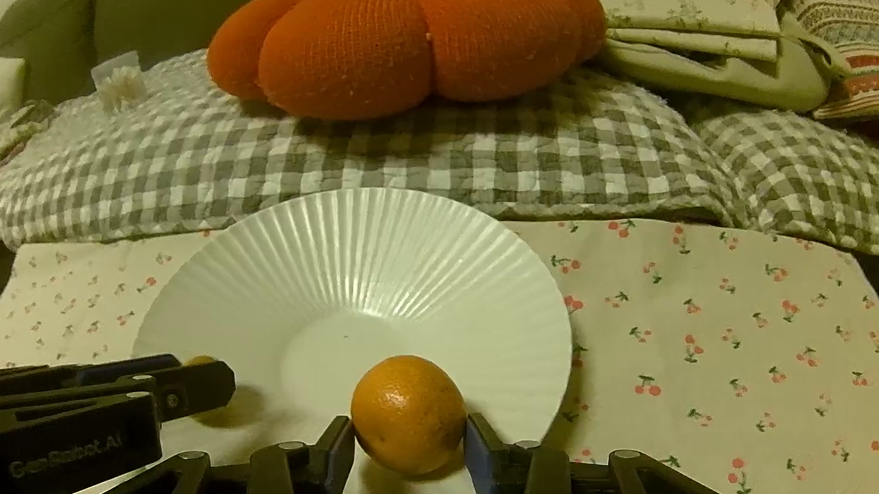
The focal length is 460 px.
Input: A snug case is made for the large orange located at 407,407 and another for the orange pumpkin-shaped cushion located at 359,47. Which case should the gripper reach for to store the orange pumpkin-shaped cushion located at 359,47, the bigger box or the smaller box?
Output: The bigger box.
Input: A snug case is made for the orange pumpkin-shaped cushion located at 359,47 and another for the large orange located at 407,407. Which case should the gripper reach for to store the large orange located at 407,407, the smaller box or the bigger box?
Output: The smaller box.
